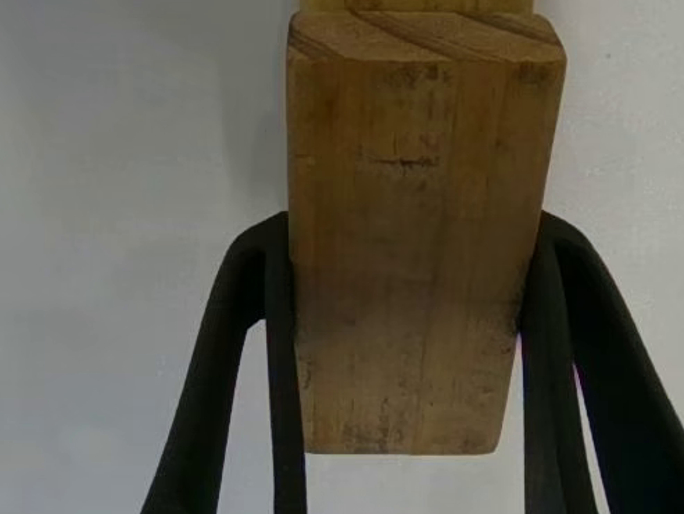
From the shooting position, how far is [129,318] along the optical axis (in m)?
0.22

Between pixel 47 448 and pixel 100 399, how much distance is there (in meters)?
0.02

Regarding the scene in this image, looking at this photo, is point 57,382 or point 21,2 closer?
point 21,2

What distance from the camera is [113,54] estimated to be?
0.18 metres

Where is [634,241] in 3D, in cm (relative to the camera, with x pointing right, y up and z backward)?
(6.7, 0.4, -20.7)

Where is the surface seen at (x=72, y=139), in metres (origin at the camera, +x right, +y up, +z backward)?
(-0.058, 0.025, -0.191)

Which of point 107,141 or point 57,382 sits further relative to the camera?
point 57,382

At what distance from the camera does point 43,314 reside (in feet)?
0.69

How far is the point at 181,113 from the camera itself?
0.627 ft

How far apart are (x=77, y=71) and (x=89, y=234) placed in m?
0.04

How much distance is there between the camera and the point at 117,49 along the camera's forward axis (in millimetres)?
183

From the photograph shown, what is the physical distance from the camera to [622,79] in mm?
187

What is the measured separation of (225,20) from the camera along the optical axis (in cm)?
18.1

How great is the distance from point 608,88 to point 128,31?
99mm

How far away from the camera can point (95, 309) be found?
21.3 cm

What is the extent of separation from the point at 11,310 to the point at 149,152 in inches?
2.09

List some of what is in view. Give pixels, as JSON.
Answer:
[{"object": "rectangular block", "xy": [415, 235]}]
